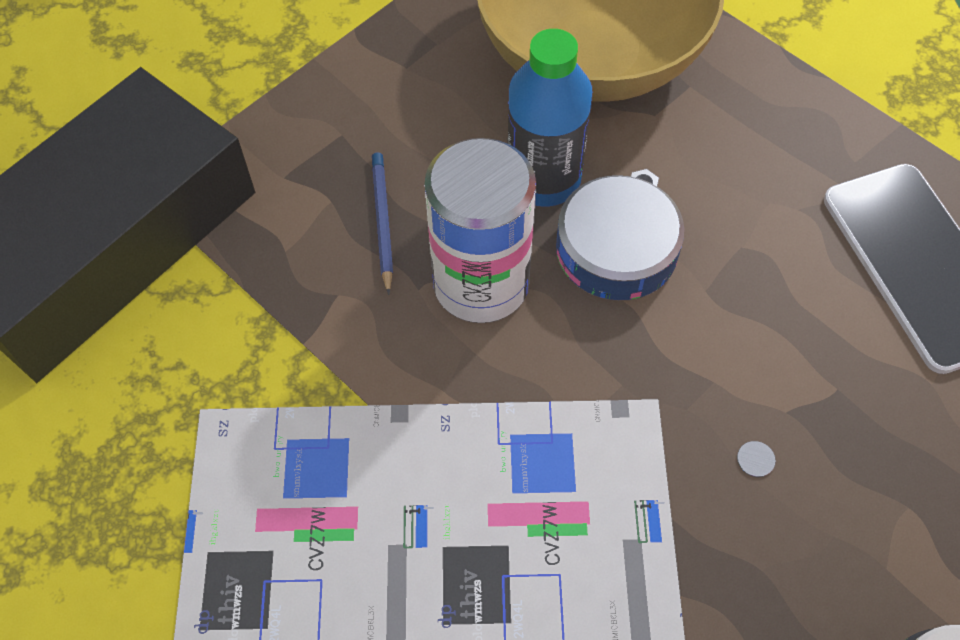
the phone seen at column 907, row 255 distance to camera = 0.74m.
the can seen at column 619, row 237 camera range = 0.72m.
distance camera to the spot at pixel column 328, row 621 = 0.63m.
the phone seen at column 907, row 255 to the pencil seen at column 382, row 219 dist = 0.36m.
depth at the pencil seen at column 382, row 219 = 0.76m.
